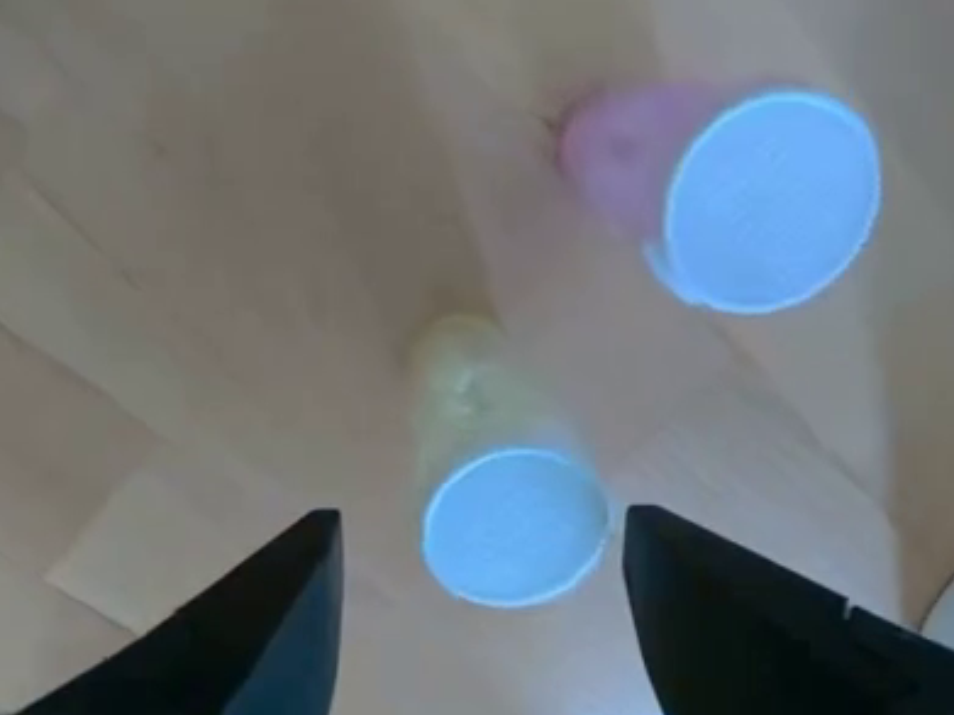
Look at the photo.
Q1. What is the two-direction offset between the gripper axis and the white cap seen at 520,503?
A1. 0.3 cm to the right and 0.8 cm up

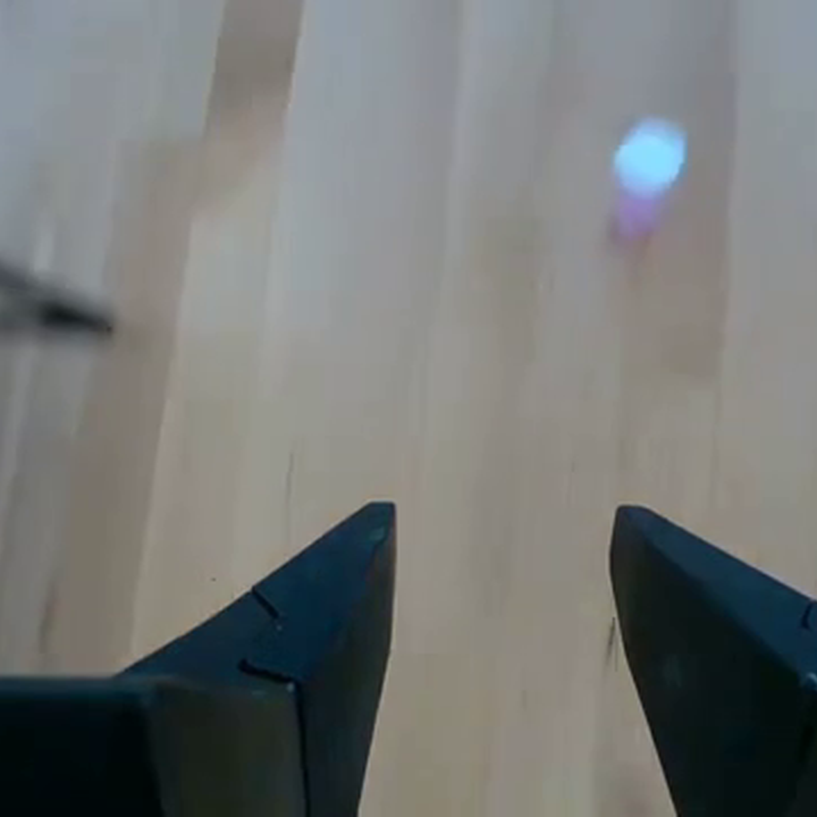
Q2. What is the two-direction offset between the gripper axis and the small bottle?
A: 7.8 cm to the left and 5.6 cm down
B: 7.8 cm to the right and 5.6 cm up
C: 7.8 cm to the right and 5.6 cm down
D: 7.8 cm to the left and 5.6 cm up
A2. B

